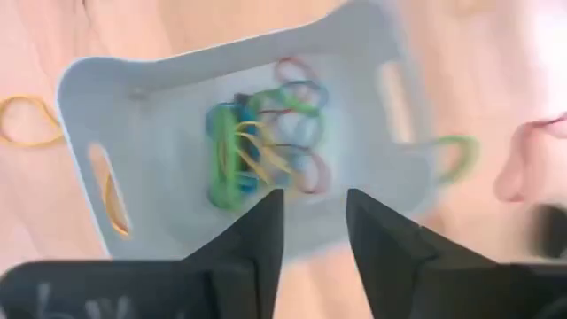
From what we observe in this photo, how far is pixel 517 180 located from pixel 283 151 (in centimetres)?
24.7

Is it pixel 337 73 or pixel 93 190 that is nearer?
pixel 93 190

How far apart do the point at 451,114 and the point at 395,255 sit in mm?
258

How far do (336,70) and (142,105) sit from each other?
16.0 centimetres

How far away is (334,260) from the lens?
25.6 centimetres

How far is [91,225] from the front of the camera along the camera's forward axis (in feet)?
0.71

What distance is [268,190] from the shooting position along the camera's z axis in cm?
23.6

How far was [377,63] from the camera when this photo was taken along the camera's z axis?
0.20 meters

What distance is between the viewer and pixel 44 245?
212 mm

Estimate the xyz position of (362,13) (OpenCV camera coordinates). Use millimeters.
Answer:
(52, -93, 184)

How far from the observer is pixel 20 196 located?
0.685 ft

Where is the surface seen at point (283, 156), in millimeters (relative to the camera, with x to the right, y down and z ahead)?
(2, -1, 241)

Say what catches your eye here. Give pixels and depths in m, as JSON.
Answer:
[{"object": "bin", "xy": [239, 133], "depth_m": 0.220}]

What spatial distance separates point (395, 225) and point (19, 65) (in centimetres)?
27.2

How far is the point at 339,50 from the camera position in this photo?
23.4 cm

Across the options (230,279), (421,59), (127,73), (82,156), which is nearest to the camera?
(230,279)

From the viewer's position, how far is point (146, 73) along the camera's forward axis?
187 millimetres

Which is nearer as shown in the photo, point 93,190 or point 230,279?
point 230,279
